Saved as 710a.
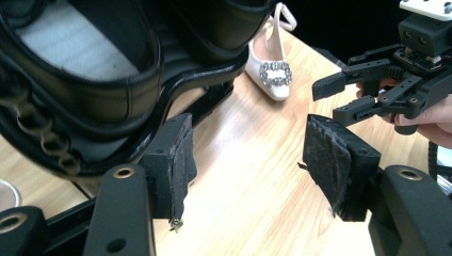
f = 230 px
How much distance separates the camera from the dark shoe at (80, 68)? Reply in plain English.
The distance from the camera to the dark shoe at (80, 68) is 0.184 m.
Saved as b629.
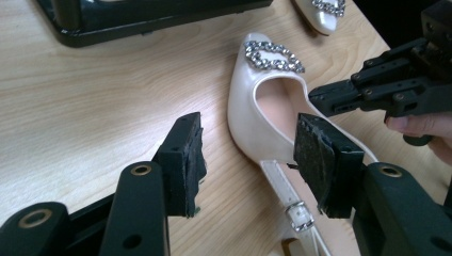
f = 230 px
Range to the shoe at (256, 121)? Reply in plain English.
The distance from the camera to the shoe at (256, 121) is 0.179 m.
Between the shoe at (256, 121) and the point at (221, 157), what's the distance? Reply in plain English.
Measured in 3D, the distance from the shoe at (256, 121) to the point at (221, 157) is 0.045 m.
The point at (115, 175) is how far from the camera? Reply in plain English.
Relative to the camera, the point at (115, 175) sits at a depth of 0.157 m.
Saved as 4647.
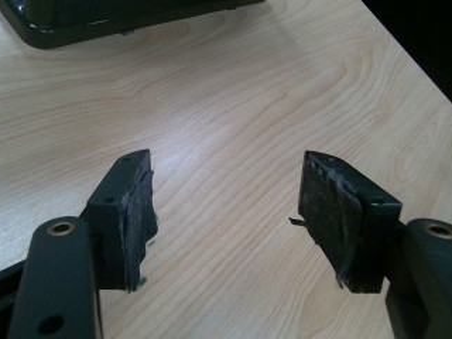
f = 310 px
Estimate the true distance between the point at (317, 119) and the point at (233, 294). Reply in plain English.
The straight-line distance between the point at (317, 119) and the point at (233, 294) is 0.184 m.
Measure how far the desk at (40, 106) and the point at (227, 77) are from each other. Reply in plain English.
The segment joining the desk at (40, 106) and the point at (227, 77) has a length of 0.143 m.
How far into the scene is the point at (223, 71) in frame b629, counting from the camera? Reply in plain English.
In camera coordinates, the point at (223, 71) in frame b629 has a depth of 0.236 m.
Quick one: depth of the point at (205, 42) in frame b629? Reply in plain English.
Along the camera's viewing axis, the point at (205, 42) in frame b629 is 0.241 m out.
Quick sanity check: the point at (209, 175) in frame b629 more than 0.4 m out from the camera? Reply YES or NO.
NO.
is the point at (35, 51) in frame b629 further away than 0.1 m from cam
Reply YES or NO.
YES.
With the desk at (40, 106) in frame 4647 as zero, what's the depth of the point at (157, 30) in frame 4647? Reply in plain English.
Relative to the camera, the point at (157, 30) in frame 4647 is deeper than the desk at (40, 106) in frame 4647 by 0.075 m.
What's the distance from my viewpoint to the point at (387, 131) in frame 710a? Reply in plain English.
The photo places the point at (387, 131) in frame 710a at a depth of 0.444 m.
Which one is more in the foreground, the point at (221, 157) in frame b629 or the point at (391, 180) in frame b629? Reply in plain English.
Between the point at (221, 157) in frame b629 and the point at (391, 180) in frame b629, the lens is nearest to the point at (391, 180) in frame b629.
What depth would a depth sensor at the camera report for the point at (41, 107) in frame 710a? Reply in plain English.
From where the picture was taken, the point at (41, 107) in frame 710a is about 0.135 m away.
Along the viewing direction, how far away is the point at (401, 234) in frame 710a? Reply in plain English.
The point at (401, 234) in frame 710a appears at a camera distance of 0.055 m.
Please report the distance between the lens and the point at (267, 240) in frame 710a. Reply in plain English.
The point at (267, 240) in frame 710a appears at a camera distance of 0.292 m.
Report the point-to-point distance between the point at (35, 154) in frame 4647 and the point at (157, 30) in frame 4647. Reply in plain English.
The distance from the point at (35, 154) in frame 4647 to the point at (157, 30) in frame 4647 is 0.139 m.
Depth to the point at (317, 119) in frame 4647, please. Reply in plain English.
The z-distance from the camera to the point at (317, 119) in frame 4647 is 0.290 m.
